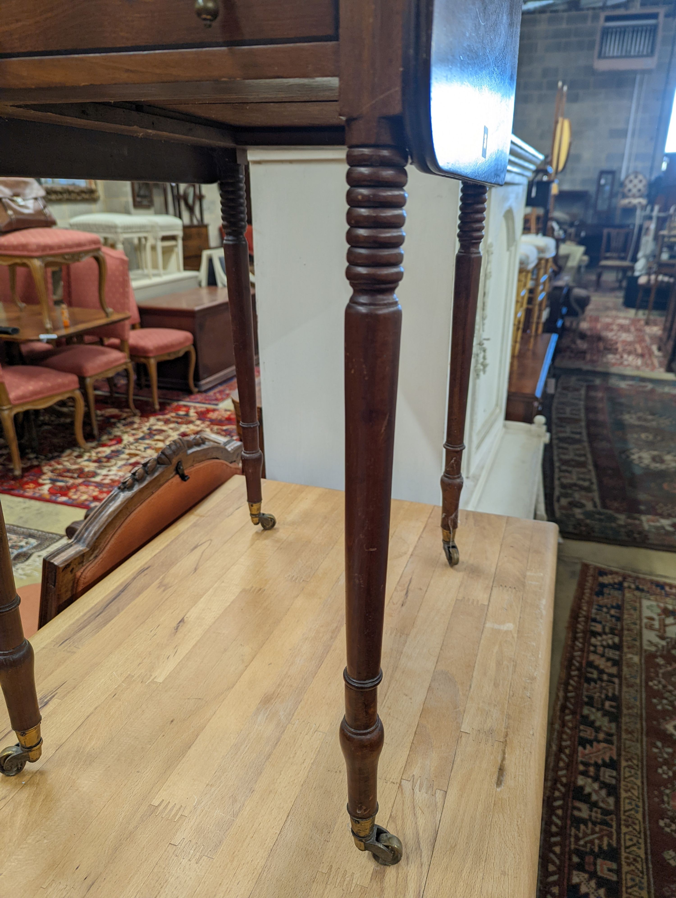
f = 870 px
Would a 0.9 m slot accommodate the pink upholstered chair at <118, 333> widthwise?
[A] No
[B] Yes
B

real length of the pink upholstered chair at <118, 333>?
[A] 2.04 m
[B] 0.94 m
B

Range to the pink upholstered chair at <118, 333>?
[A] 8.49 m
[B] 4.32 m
B

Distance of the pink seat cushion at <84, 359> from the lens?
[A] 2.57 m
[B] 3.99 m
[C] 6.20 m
B

